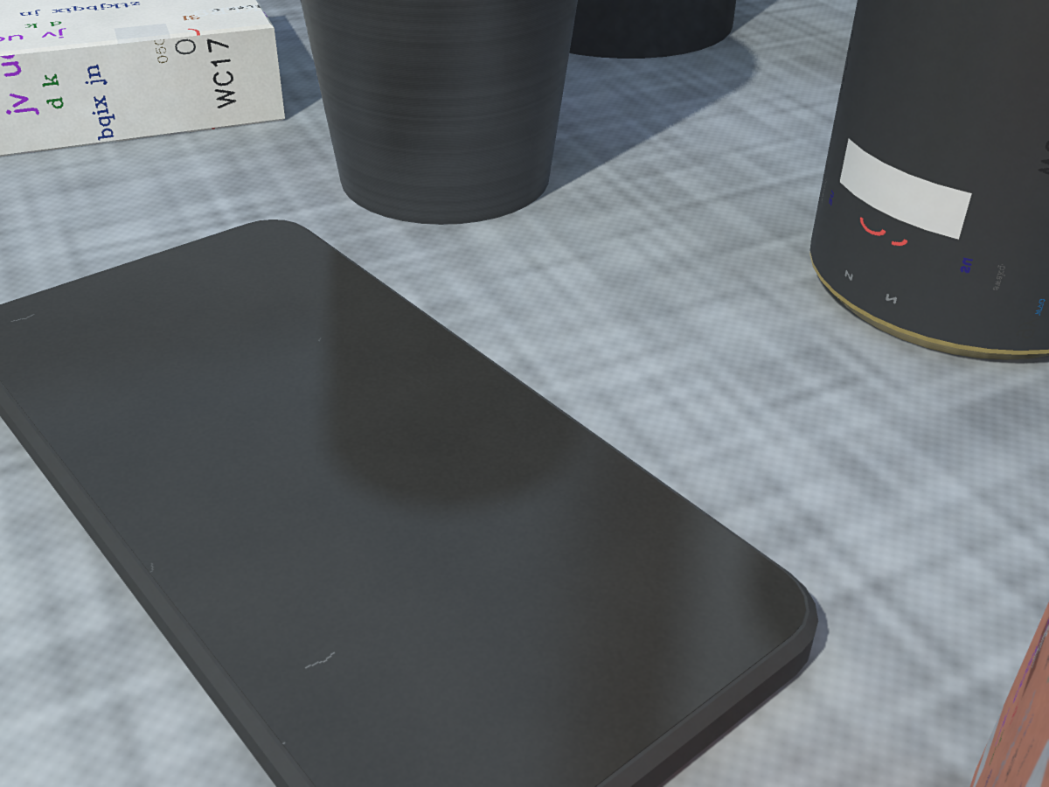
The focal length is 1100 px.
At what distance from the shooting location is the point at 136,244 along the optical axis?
25.2 cm

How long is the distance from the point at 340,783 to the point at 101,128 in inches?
8.60

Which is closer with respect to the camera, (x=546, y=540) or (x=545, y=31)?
(x=546, y=540)

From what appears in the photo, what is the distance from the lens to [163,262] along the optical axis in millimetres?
229

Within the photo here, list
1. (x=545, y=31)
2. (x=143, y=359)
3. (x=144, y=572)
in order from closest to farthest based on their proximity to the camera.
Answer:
(x=144, y=572) → (x=143, y=359) → (x=545, y=31)

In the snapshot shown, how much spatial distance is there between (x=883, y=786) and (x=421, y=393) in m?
0.097

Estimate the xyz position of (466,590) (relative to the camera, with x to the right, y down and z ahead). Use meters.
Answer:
(-0.008, 0.028, 0.157)

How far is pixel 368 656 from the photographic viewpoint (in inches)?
5.80

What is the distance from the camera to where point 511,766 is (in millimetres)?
134

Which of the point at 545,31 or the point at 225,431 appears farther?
the point at 545,31

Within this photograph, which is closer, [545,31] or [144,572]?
[144,572]

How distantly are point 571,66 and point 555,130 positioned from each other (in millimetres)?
88

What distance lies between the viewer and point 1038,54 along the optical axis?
0.596 ft

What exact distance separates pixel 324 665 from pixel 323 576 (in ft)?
0.053

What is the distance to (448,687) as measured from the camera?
0.143 metres

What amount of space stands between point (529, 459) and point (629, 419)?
0.030m

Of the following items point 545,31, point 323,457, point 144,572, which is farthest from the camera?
point 545,31

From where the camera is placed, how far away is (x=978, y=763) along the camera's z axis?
0.141 m

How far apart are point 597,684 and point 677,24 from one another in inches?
10.31

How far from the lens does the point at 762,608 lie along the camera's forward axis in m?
0.155

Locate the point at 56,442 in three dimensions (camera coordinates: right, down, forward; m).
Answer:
(-0.077, 0.008, 0.182)

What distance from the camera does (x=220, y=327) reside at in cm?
21.0

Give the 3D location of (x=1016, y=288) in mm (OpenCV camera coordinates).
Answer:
(92, -20, 206)
